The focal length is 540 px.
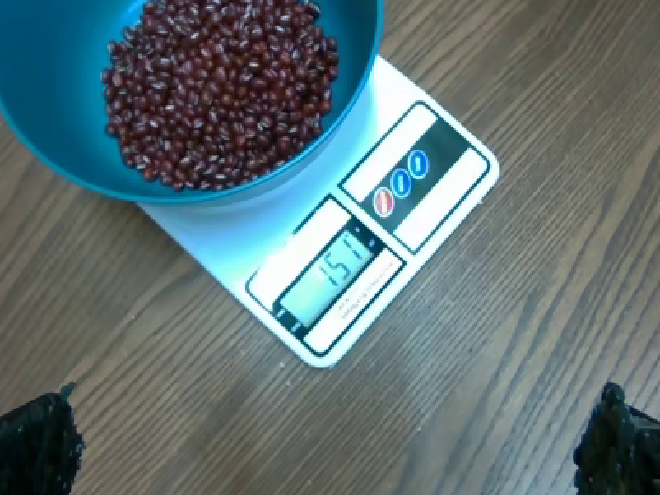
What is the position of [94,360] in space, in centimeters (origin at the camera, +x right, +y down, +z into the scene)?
(-12.8, 6.2, 29.4)

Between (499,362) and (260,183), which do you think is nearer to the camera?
(260,183)

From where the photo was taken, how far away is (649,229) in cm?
29.7

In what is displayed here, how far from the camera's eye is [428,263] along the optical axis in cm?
29.7

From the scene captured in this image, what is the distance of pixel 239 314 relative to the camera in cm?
29.6

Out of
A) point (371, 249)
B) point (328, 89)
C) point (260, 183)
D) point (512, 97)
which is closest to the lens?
point (260, 183)

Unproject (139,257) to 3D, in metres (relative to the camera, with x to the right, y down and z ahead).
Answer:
(-0.108, 0.006, 0.304)

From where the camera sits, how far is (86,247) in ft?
1.006

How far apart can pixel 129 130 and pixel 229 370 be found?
13.5cm

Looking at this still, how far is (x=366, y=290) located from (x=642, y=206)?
16.7cm

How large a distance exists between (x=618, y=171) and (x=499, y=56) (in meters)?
0.097

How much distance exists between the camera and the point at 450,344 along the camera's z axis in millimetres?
289

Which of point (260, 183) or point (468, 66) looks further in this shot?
point (468, 66)

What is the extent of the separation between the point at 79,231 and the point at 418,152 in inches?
7.79

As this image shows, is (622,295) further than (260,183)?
Yes

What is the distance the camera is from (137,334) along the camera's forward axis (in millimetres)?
296

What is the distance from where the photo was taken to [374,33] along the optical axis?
8.36 inches

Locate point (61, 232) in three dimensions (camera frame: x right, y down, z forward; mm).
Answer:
(-154, -9, 309)

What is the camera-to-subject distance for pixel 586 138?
307mm

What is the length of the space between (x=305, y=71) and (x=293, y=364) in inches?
5.99

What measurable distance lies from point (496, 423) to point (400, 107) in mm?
177

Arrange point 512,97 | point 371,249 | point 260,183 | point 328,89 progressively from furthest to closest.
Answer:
point 512,97 → point 371,249 → point 328,89 → point 260,183

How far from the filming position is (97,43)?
0.913ft
